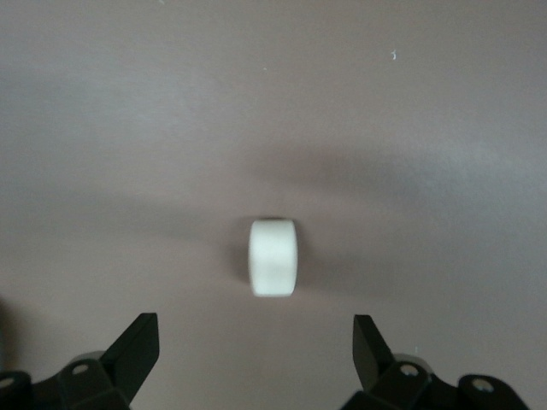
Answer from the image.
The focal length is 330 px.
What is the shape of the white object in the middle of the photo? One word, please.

Cylinder

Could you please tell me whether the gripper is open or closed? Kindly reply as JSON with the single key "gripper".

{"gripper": "open"}

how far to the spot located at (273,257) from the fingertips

3.5 in

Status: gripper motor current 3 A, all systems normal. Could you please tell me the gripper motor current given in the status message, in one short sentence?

The gripper motor current is 3 A.

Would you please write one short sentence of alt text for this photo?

A small white object rests on a plain greyish surface between two black gripper fingers.

